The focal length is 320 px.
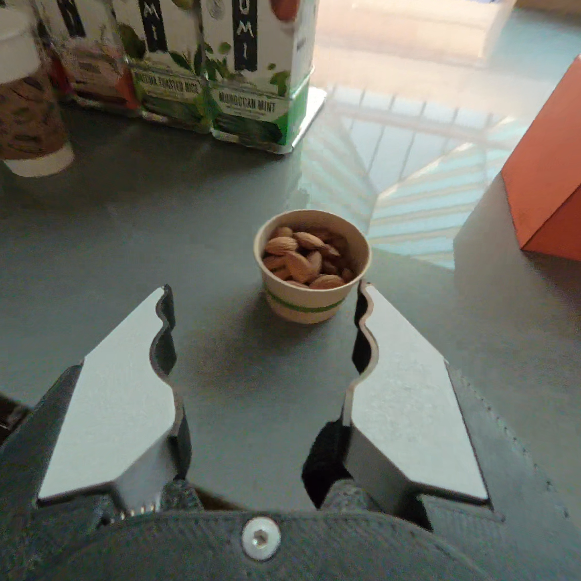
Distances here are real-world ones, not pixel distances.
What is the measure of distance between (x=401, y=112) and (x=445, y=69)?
0.586ft

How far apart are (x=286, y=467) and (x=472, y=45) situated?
76.9 centimetres

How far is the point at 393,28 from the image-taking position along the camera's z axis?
669mm

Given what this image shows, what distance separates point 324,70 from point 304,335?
0.472m

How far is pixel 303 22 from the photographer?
0.954 feet

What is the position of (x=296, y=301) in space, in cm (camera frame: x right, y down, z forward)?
(0.3, 0.9, 20.7)

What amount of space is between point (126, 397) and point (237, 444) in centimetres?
12.1

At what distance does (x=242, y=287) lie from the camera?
0.247m

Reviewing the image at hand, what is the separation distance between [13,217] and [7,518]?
0.316m

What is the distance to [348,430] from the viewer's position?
0.071 m

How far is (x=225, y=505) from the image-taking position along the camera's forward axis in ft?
0.517

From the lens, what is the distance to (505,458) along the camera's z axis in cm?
6.7

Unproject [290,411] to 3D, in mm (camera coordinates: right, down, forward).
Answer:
(-1, 75, 191)

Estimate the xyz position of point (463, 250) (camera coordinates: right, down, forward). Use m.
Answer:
(0.146, -0.032, 0.295)

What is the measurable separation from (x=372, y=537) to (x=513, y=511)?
2.8cm

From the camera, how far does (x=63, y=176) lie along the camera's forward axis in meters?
0.314

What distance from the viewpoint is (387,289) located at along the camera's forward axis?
0.851 feet

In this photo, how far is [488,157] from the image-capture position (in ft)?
1.296
